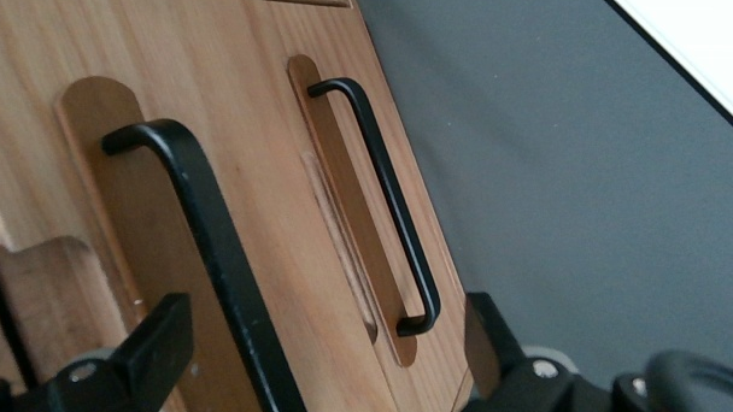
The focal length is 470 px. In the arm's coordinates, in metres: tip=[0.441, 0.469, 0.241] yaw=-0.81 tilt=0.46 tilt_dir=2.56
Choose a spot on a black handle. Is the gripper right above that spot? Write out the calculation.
Black handle: pixel (171, 141)
Where the gripper would land: (476, 141)
Offset right in the picture ≈ -0.037 m
Offset up in the picture ≈ 0.057 m
Picture right, in the arm's axes = (cos(yaw), sin(yaw)) = (cos(-0.81), sin(-0.81)) = (0.689, -0.724)
Picture up, in the arm's axes = (-sin(yaw), cos(yaw)) = (0.724, 0.689)
Move = offset right · picture right + offset up · picture up = -0.037 · (0.689, -0.724) + 0.057 · (0.724, 0.689) = (0.016, 0.066) m
New position = tip + move = (0.441, 0.469) + (0.016, 0.066) = (0.457, 0.535) m
Length of the move = √(0.016² + 0.066²) = 0.068 m
Lined up (within 0.02 m)? 0.068 ≥ 0.02, so no
